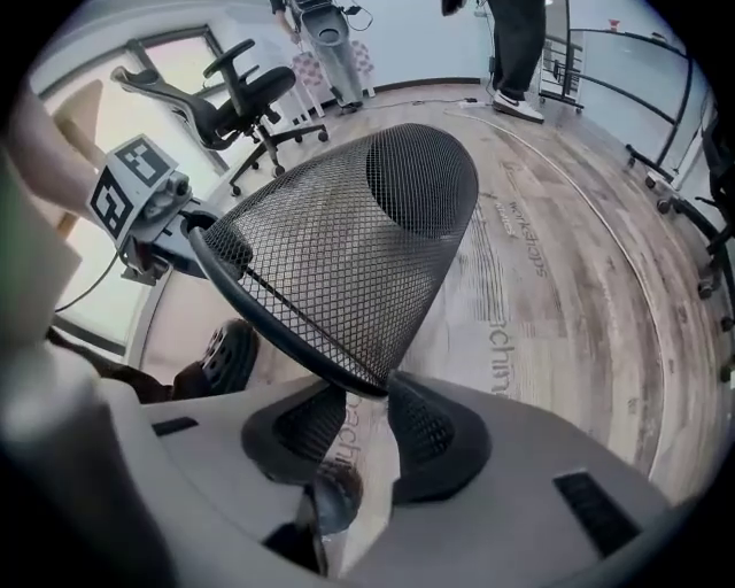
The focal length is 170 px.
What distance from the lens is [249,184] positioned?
86.0 cm

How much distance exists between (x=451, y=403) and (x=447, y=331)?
18.8 centimetres

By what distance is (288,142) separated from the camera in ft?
3.769

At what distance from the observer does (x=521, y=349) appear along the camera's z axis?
0.617 ft

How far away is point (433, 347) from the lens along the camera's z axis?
0.228m

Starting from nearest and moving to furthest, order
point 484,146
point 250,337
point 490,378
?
1. point 490,378
2. point 250,337
3. point 484,146

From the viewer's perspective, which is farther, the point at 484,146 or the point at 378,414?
the point at 484,146

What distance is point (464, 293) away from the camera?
248mm

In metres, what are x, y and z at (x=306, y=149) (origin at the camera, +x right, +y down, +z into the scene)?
(-0.376, -0.826, 0.842)

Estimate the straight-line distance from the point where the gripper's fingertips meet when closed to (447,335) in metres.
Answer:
0.171

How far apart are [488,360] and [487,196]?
34.4 cm

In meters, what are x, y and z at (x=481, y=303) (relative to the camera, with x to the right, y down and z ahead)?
(0.170, 0.024, 0.234)

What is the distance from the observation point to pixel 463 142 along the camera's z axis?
460 mm

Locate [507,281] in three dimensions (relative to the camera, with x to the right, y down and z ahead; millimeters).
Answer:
(221, -9, 235)

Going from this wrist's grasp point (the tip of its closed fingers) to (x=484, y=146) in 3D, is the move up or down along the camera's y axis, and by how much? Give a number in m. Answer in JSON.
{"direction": "up", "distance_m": 0.536}

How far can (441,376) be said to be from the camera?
208 millimetres

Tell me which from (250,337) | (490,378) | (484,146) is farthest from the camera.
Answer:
(484,146)

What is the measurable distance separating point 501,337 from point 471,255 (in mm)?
142

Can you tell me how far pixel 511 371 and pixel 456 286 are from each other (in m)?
0.148

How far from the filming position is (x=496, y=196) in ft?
1.032

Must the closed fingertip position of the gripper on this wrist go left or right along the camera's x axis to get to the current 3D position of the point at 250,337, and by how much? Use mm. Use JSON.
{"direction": "left", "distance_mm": 223}

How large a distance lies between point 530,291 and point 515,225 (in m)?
0.143

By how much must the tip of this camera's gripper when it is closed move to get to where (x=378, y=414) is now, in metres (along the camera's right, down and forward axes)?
(0.020, 0.121, 0.101)

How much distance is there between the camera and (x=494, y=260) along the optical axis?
0.840 ft

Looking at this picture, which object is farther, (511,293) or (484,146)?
(484,146)

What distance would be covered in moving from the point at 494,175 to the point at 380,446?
0.621m

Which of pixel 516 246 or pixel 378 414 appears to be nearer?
pixel 378 414
